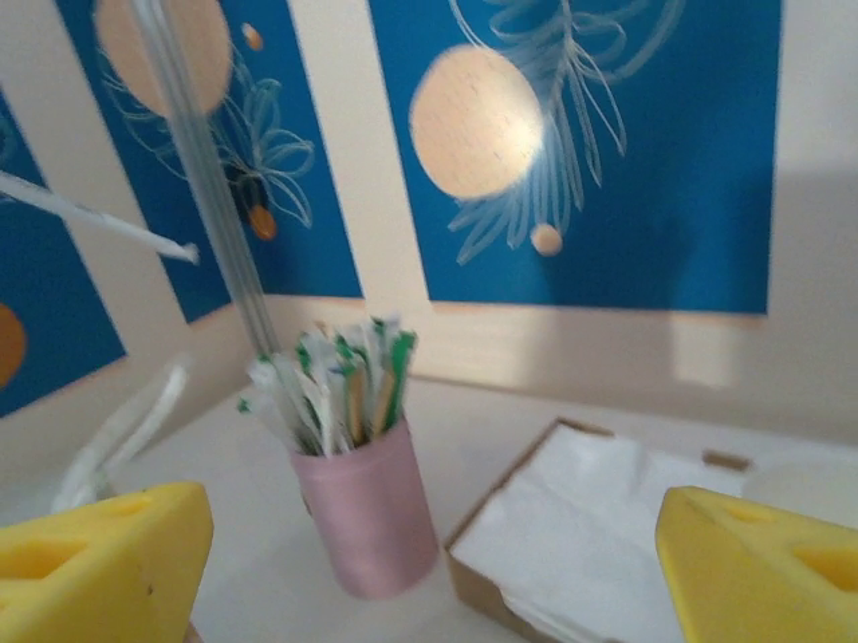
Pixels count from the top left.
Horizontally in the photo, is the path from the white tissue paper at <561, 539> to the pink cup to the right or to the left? left
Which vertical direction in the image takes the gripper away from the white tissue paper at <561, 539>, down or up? up
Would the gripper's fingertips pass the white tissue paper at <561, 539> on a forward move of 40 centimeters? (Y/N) Y
